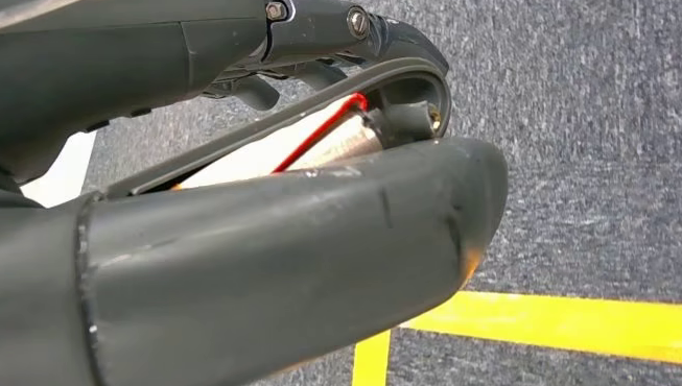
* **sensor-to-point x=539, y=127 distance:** 57.3 cm
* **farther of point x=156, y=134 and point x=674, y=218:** Point x=156, y=134
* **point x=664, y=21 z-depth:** 51.6 cm
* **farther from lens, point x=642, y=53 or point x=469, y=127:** Point x=469, y=127
